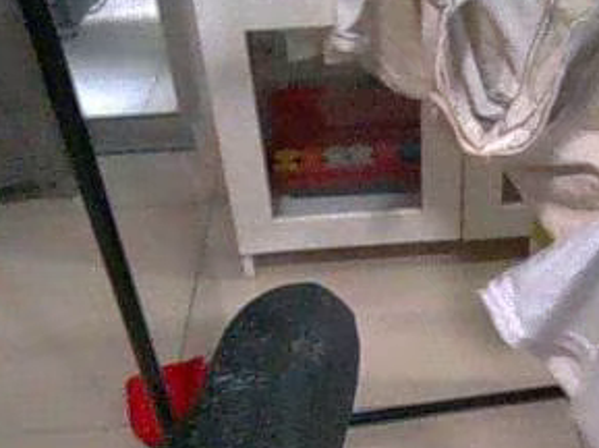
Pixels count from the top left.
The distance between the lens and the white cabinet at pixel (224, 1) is 1049 mm.
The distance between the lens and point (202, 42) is 1076 mm.
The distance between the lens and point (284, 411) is 71 mm.
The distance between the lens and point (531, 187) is 768 mm.
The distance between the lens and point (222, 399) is 74 mm.
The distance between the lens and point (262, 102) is 1144 mm.
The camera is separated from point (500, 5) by 735 mm.
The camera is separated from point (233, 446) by 67 mm.
